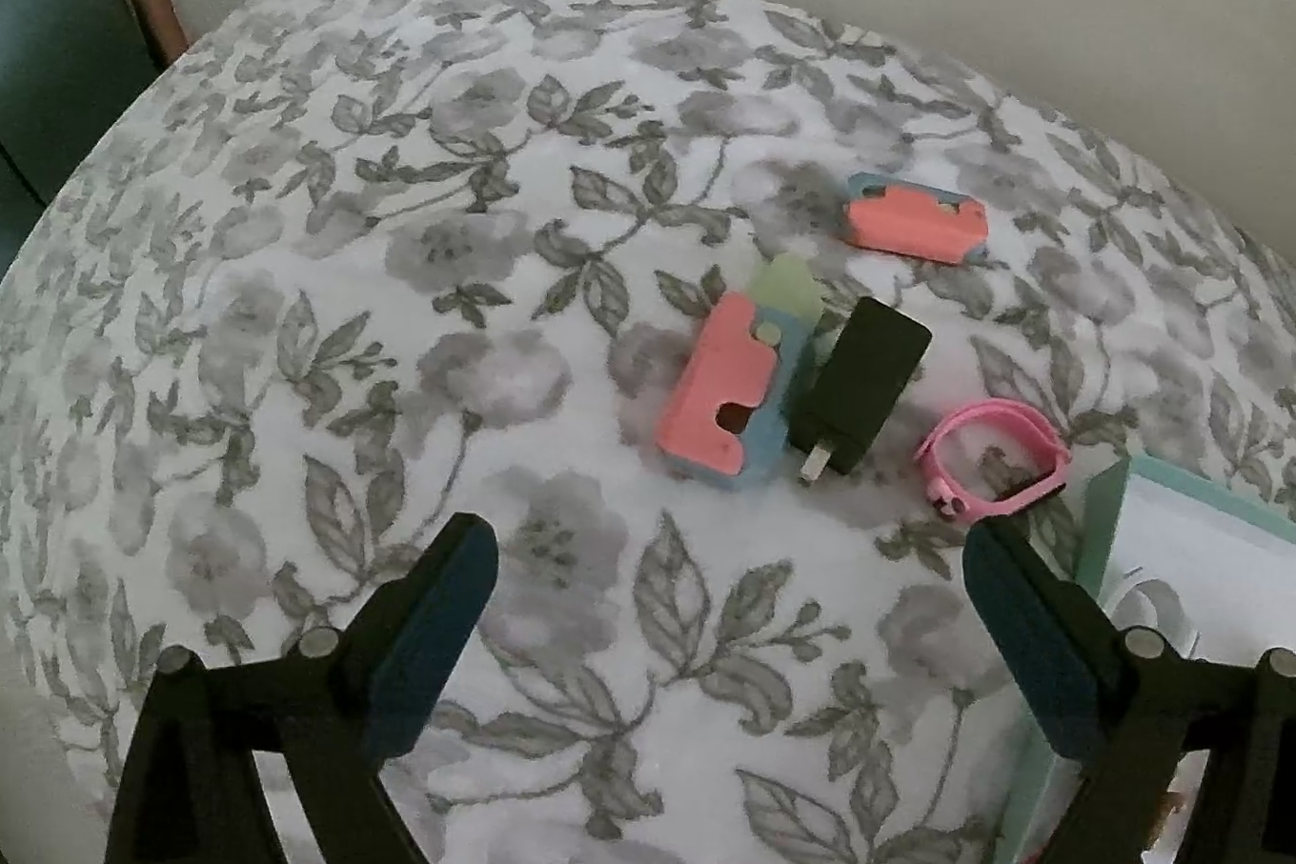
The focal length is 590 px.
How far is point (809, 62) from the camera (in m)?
0.342
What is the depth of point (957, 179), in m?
0.298
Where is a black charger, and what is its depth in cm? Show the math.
Position in the image: (859, 385)
Edge pixels: (802, 475), (897, 311)
Apparent size = √((897 − 802)² + (475 − 311)²) = 190 px
True size ≈ 6.7 cm
Depth = focal length × true size / apparent size = 590 × 6.7 / 190 = 20.8 cm
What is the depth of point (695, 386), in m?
0.211
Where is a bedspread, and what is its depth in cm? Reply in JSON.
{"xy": [349, 275], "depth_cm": 24.6}
